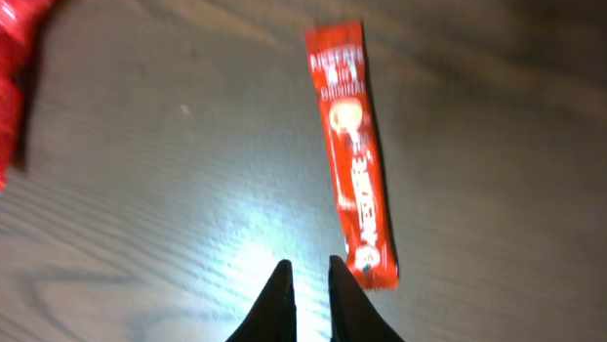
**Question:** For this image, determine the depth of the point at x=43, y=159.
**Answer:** 9.0 inches

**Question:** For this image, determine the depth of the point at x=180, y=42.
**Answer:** 7.9 inches

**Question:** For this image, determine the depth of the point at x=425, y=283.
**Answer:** 7.6 inches

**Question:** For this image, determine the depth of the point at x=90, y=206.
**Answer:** 9.0 inches

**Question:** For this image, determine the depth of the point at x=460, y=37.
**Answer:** 6.8 inches

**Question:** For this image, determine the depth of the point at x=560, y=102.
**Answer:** 6.7 inches

